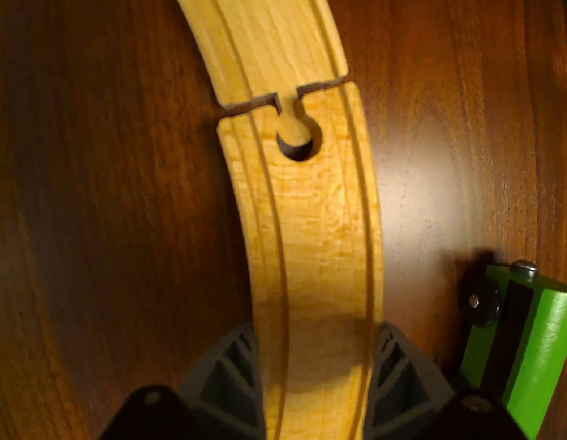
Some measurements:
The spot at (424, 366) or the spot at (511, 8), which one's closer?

The closer one is the spot at (424, 366).

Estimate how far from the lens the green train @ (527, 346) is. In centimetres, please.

Looks like 10.1 centimeters.

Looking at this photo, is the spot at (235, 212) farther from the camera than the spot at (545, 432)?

no

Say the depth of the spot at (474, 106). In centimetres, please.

About 12.3 centimeters from the camera.

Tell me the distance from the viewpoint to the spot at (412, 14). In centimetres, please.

Close to 11.6 centimeters.

